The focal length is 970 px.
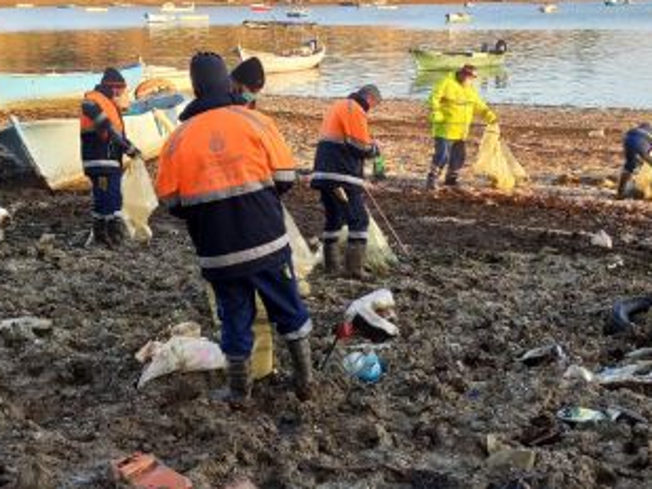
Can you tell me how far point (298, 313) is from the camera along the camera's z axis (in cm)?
525

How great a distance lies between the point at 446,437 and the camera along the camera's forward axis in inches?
191

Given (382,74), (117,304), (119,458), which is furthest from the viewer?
(382,74)

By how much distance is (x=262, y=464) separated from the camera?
4595 mm

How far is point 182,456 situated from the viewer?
15.3 feet

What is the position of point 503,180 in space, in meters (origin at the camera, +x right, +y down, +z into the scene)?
(2.14, -0.77, 11.70)

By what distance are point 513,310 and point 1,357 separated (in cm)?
348

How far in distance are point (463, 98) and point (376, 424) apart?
291 inches

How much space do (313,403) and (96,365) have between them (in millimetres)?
1410

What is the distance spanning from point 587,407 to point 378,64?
30.4 meters

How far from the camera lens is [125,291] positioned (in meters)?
7.33

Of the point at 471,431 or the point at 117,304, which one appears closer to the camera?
the point at 471,431

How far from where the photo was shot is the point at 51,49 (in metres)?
38.0

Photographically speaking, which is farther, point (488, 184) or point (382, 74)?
point (382, 74)

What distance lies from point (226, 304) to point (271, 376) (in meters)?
0.64

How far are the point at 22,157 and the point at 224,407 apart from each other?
7422mm

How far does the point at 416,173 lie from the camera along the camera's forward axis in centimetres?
1339

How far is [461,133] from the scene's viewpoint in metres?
11.8

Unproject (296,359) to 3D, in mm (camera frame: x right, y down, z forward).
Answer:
(-161, 631, 5295)

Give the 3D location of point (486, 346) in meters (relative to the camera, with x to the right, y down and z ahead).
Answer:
(1.03, 0.65, 6.15)

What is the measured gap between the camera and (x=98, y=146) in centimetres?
876

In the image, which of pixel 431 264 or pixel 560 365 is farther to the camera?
pixel 431 264

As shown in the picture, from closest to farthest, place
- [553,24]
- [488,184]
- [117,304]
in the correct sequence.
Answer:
[117,304], [488,184], [553,24]
